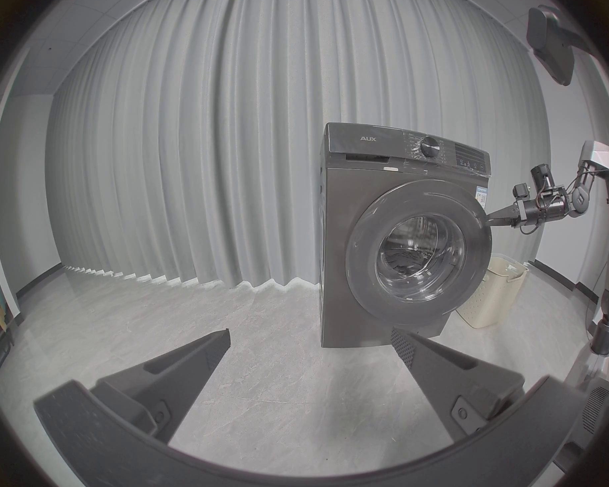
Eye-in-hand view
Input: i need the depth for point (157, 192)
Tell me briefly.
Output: 0.937 m.
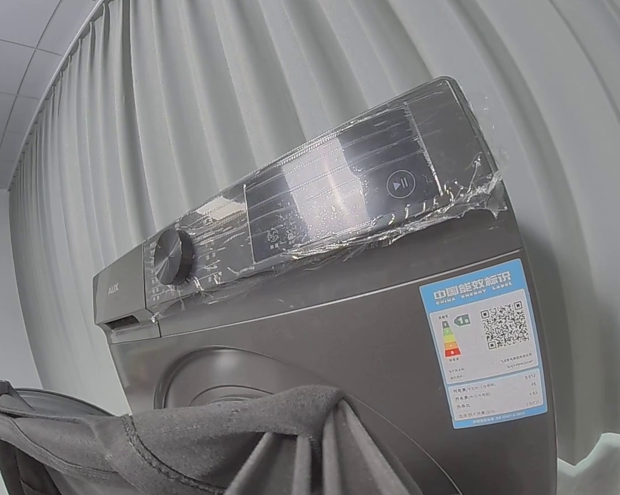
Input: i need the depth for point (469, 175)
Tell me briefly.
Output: 0.156 m.
